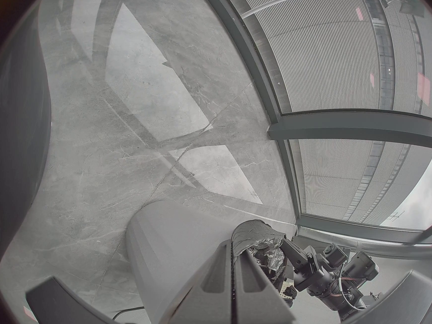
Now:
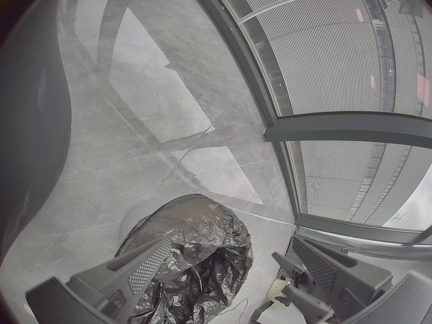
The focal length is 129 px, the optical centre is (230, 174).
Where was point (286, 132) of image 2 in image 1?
[289, 130]
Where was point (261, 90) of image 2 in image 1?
[265, 85]
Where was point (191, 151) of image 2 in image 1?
[190, 150]
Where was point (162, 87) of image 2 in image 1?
[156, 76]
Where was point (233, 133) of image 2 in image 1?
[236, 130]
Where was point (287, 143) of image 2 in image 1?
[290, 141]
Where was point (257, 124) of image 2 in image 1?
[260, 120]
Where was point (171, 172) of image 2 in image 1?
[166, 175]
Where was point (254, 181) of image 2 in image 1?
[258, 183]
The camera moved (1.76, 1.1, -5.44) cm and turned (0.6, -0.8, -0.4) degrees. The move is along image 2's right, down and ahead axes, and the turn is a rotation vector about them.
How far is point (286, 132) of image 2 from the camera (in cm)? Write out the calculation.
Same point in image 1: (289, 130)
Lens distortion: too large to triangulate
Estimated depth ~ 65.8 cm
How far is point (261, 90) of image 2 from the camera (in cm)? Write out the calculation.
Same point in image 1: (265, 85)
Lens distortion: too large to triangulate
Estimated depth ~ 61.1 cm
